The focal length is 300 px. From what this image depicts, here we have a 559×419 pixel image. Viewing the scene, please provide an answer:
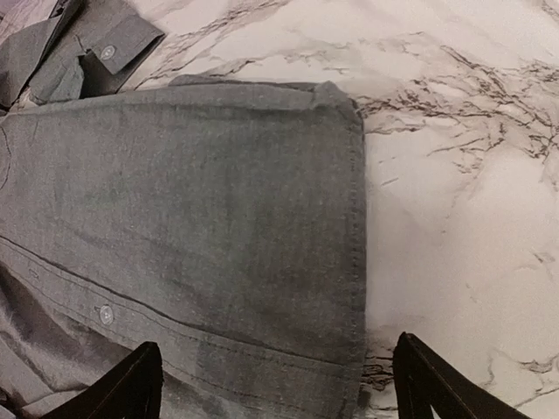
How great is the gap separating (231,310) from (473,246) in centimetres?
11.0

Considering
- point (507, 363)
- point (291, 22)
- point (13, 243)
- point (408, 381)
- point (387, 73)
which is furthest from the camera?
point (13, 243)

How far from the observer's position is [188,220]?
0.141 meters

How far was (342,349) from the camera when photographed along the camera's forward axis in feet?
0.377

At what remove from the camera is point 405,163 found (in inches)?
4.86

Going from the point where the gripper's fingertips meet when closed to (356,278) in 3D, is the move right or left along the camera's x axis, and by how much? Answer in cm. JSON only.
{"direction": "right", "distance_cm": 3.4}

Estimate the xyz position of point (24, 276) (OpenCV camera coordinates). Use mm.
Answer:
(-197, 55, 178)

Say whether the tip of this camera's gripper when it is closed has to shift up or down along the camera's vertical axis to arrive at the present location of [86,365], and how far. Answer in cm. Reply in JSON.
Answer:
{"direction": "down", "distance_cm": 5.0}

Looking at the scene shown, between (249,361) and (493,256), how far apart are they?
0.384 ft

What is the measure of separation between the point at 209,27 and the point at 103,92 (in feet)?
0.292

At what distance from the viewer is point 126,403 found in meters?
0.058

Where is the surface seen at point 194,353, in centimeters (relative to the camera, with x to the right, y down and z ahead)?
(-3.7, 7.0, 12.9)

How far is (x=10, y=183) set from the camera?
20.2 cm

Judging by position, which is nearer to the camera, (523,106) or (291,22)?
(523,106)

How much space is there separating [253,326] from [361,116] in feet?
0.352

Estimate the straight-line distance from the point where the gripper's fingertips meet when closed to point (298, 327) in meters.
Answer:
0.028

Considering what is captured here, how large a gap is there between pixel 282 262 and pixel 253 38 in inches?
5.04

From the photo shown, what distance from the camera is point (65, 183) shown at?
0.174 metres

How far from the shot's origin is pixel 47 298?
16.7 centimetres

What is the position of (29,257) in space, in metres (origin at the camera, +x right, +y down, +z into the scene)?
(-0.188, 0.038, 0.178)

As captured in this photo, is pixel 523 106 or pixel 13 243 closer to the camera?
pixel 523 106

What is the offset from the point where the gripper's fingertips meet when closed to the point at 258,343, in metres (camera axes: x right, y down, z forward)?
(-0.007, 0.008, 0.029)

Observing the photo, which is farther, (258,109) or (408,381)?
(258,109)

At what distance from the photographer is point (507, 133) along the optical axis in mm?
111

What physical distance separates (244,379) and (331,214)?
3.28 inches

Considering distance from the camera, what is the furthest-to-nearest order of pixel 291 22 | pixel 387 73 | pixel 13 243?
1. pixel 13 243
2. pixel 291 22
3. pixel 387 73

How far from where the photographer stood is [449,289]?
0.357ft
